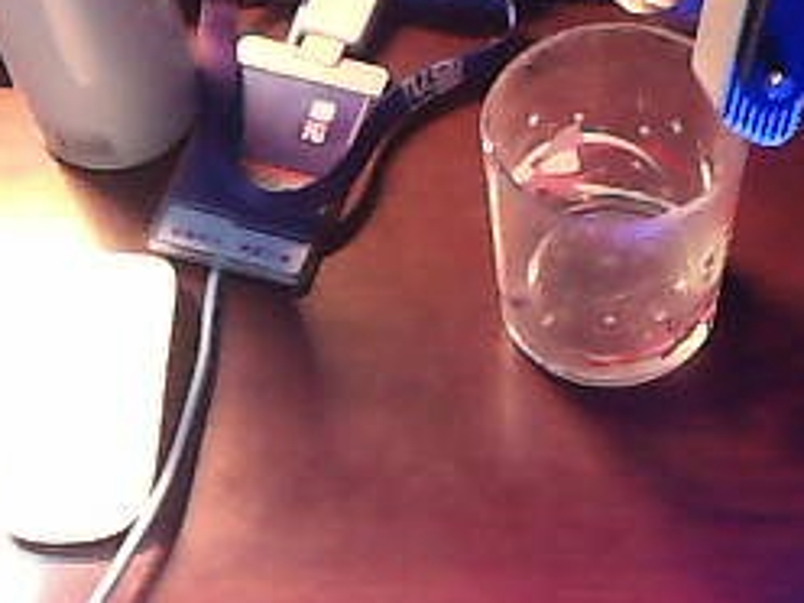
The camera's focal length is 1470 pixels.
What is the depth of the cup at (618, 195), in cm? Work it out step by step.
Physical size ≈ 11.5 cm
Edges: (600, 24), (639, 381)
Size in the image = √((639 - 600)² + (381 - 24)²) = 359 px
Distance from the camera = focal length × physical size / size in the image = 1470 × 11.5 / 359 = 47.1 cm
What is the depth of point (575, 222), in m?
0.42
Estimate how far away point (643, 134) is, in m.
0.47
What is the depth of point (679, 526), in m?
0.47
